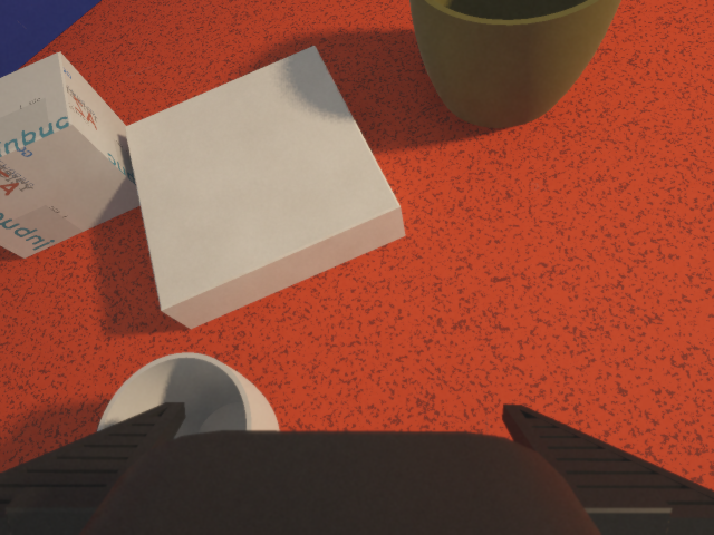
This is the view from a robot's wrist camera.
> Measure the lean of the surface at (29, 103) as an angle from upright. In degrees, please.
90
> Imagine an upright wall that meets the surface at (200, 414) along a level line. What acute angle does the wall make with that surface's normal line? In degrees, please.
71
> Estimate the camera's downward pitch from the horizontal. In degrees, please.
63
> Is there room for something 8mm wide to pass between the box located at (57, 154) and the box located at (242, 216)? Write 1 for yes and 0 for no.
0
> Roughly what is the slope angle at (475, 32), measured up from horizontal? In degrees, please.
89
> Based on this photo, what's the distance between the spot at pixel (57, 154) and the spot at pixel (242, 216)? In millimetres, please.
84
